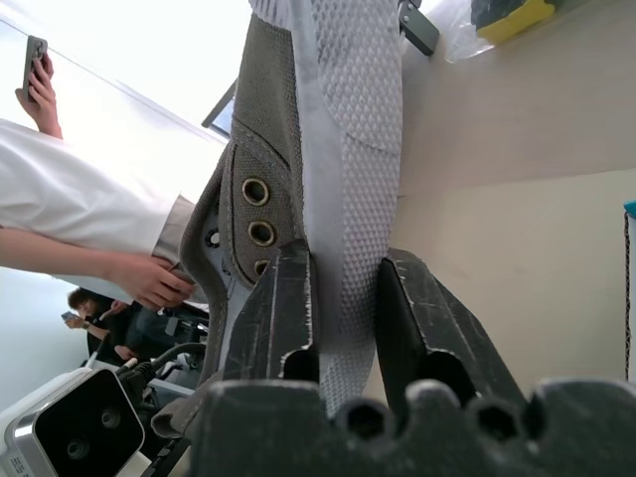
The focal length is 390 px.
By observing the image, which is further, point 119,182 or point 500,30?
point 119,182

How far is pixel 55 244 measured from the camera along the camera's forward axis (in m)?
0.79

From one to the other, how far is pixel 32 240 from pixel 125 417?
0.78m

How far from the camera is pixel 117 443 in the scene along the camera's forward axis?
15.9 cm

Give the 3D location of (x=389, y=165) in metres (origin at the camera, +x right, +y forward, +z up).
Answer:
(0.015, 0.080, 0.015)

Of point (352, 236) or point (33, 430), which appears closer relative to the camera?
point (352, 236)

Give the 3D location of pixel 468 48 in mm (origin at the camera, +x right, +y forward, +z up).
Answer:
(177, 450, 218)

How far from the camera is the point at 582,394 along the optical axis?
2.22 inches

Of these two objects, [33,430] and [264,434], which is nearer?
[264,434]

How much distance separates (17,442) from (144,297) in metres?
0.70

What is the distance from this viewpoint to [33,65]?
2.730 feet

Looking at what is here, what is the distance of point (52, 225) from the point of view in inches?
31.96

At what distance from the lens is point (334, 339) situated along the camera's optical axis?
8.9 centimetres

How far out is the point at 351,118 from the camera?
0.08 metres

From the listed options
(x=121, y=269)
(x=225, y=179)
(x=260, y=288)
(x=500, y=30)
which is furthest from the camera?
(x=121, y=269)

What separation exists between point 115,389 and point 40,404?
0.03 metres

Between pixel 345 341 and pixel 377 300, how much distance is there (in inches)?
0.48

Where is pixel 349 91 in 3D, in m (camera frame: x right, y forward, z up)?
(0.007, 0.075, 0.028)

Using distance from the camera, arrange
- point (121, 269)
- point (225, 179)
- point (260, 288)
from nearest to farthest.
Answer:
point (260, 288) < point (225, 179) < point (121, 269)

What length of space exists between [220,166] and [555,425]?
11.2 centimetres

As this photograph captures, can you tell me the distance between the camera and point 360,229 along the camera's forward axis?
3.17 inches

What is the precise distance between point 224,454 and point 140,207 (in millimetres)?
899

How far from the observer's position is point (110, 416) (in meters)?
0.16
